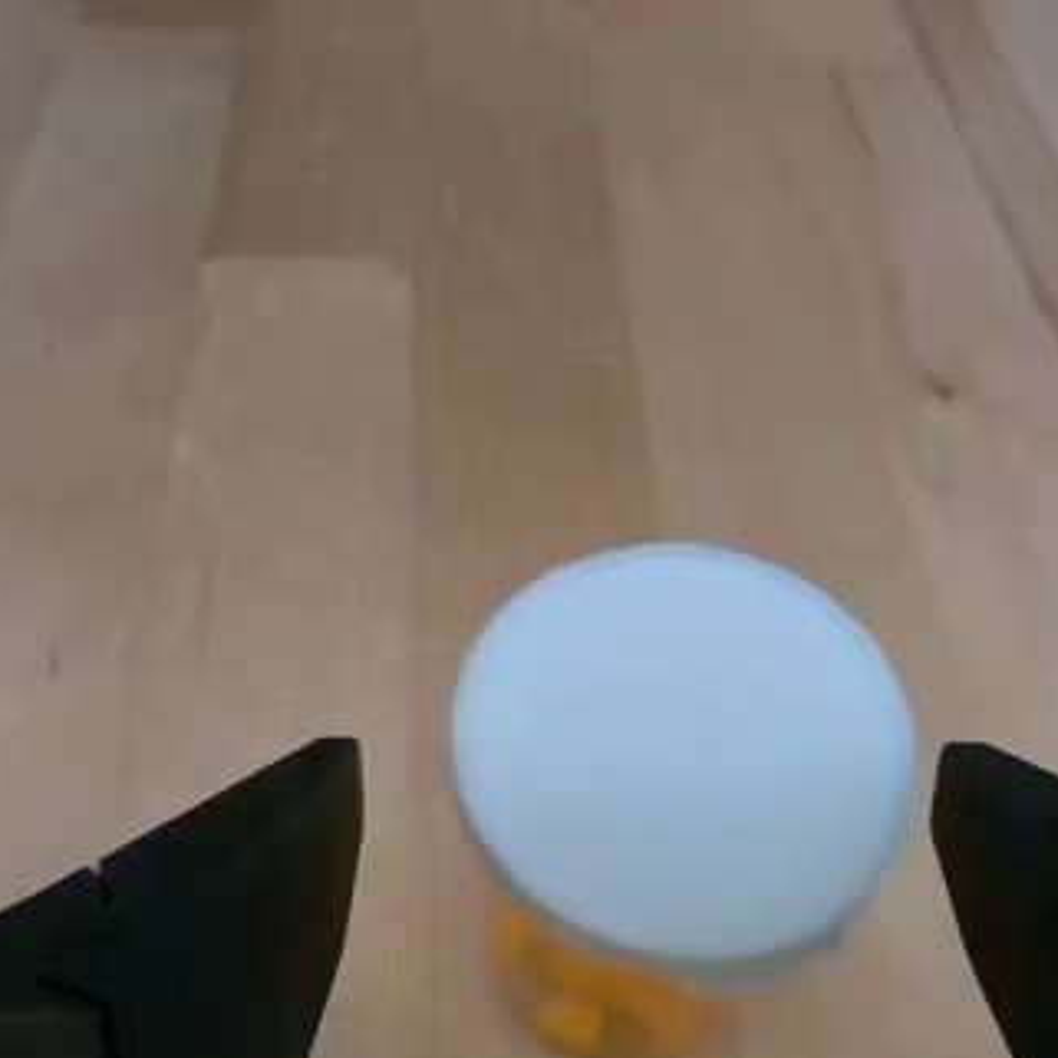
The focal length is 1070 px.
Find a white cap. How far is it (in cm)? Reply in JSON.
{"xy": [683, 726], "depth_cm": 10.4}
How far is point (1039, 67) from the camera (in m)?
0.297
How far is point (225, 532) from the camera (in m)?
0.197
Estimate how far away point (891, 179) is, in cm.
26.5
